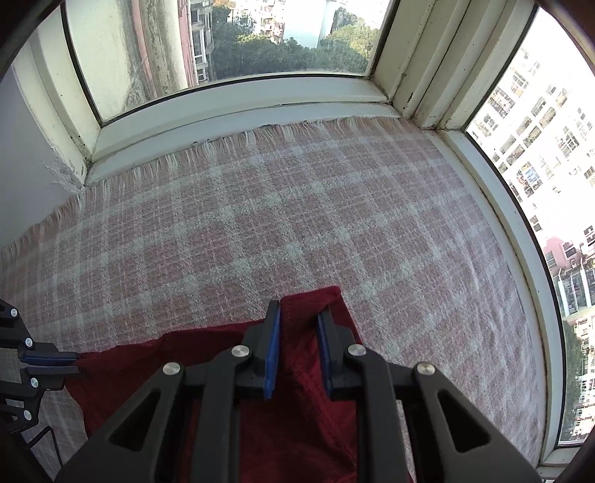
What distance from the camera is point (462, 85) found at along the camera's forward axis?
17.8 cm

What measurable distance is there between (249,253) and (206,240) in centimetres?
3.4

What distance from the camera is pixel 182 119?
18.4 cm

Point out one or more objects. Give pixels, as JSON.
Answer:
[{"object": "bay window", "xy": [282, 41]}]

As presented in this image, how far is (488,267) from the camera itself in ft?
0.60

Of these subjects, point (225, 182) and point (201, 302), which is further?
point (225, 182)

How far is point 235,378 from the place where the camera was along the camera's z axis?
64mm

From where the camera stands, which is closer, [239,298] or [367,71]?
[239,298]

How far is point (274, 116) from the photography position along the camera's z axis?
0.22 meters

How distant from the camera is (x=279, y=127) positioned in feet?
0.71

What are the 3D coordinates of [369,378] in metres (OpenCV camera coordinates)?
(0.023, 0.042, 0.063)

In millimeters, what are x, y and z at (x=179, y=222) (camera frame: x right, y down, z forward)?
(-94, -20, 163)

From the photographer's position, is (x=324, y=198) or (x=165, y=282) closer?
(x=165, y=282)

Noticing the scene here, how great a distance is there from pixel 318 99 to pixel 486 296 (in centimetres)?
28.5

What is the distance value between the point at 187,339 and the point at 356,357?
4.07 inches

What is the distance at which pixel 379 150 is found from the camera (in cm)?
22.4

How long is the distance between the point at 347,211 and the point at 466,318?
14.8cm

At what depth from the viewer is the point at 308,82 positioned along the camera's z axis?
0.727 feet
